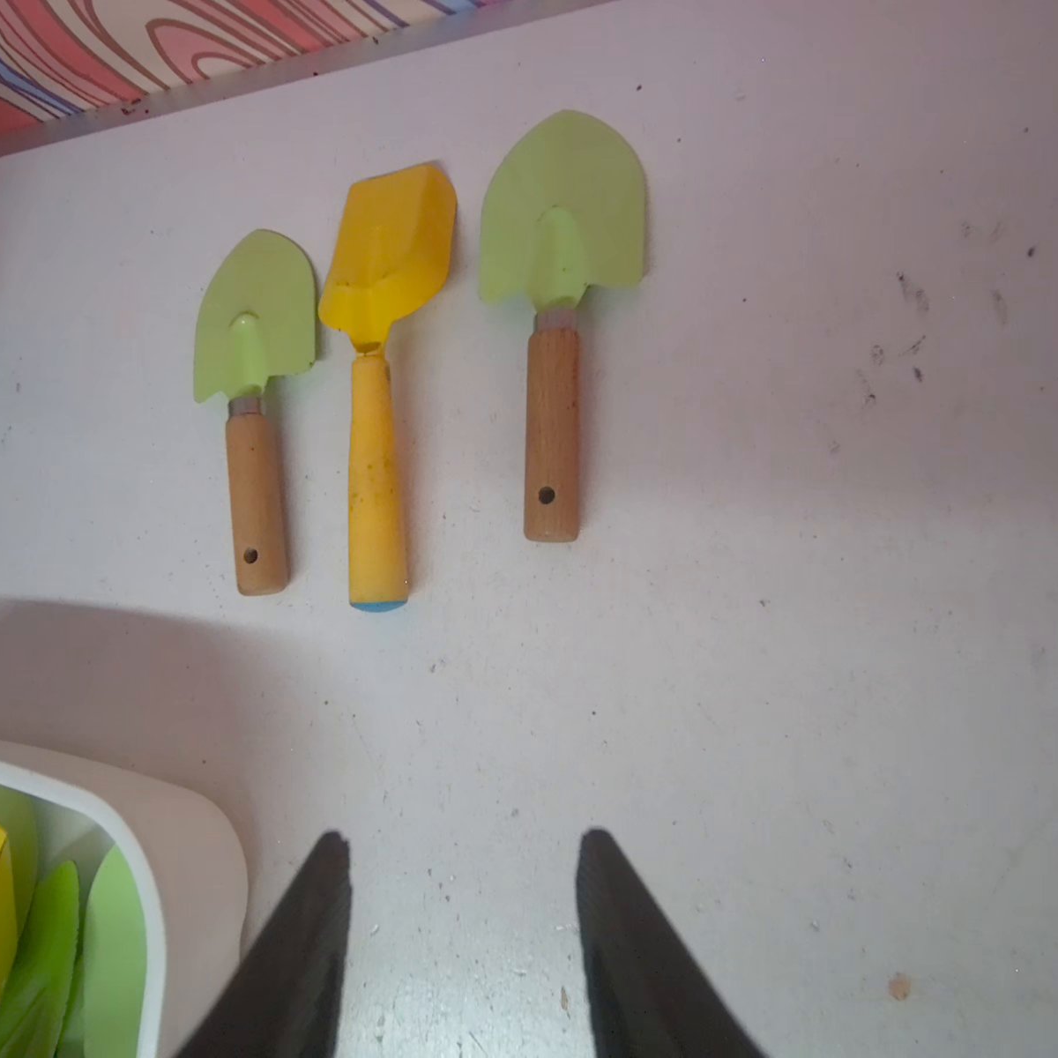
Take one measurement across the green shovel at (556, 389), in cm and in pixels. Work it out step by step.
Physical size ≈ 19.2 cm
Endpoints: (550, 540), (568, 111)
Apparent size = √((568 - 550)² + (540 - 111)²) = 429 px
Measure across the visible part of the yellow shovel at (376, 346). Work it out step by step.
Physical size ≈ 18.3 cm
Endpoints: (349, 564), (398, 171)
Apparent size = √((398 - 349)² + (564 - 171)²) = 396 px
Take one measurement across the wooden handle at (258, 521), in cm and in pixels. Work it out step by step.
Physical size ≈ 8.1 cm
Endpoints: (249, 410), (264, 594)
Apparent size = √((264 - 249)² + (594 - 410)²) = 185 px
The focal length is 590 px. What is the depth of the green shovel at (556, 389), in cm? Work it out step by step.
Distance = focal length · physical size / apparent size = 590 · 19.2 / 429 = 26.4 cm
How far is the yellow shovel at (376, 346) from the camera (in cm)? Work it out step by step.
Distance = focal length · physical size / apparent size = 590 · 18.3 / 396 = 27.3 cm
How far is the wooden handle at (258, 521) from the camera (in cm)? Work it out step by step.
Distance = focal length · physical size / apparent size = 590 · 8.1 / 185 = 25.8 cm
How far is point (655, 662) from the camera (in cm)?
22.9
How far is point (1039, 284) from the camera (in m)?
0.210
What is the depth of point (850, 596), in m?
0.212
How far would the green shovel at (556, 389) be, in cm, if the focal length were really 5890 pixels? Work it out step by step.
Distance = focal length · physical size / apparent size = 5890 · 19.2 / 429 = 263.6 cm
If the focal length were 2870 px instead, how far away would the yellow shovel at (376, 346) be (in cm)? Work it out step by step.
Distance = focal length · physical size / apparent size = 2870 · 18.3 / 396 = 132.6 cm
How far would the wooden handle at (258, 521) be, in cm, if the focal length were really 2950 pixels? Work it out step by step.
Distance = focal length · physical size / apparent size = 2950 · 8.1 / 185 = 129.2 cm
